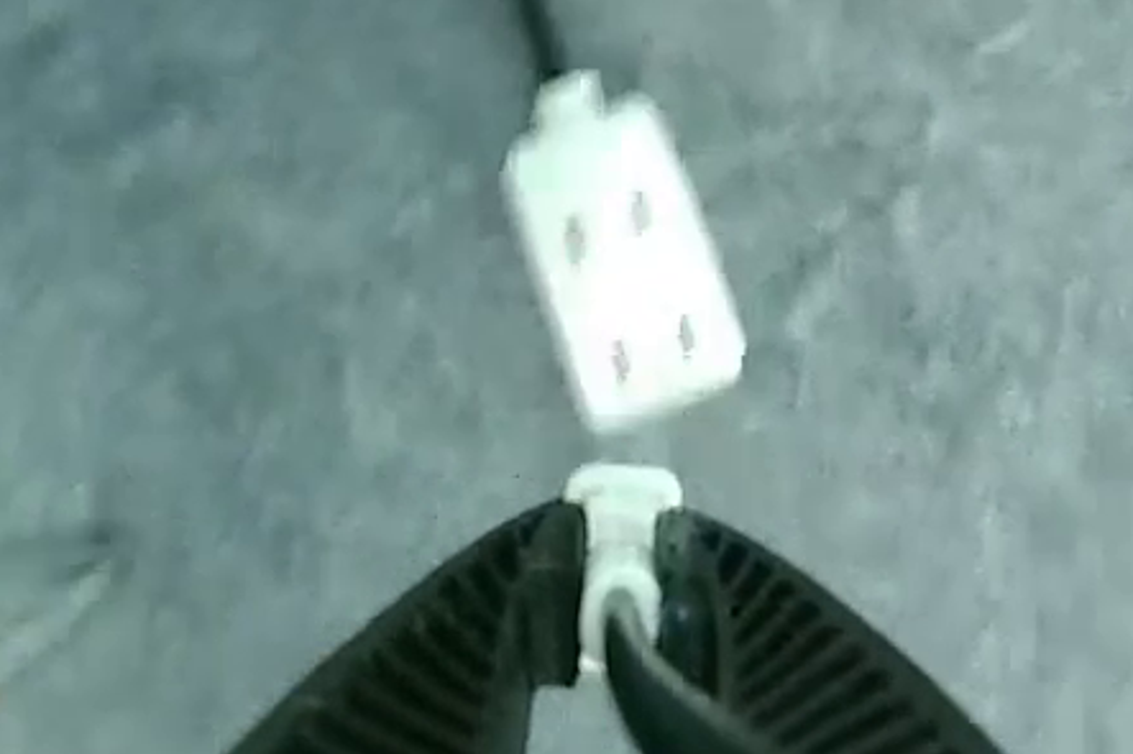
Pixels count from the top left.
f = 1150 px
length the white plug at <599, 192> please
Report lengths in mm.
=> 62 mm.
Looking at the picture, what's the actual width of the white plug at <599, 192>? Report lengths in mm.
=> 31 mm.
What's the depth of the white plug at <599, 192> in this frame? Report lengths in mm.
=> 195 mm.
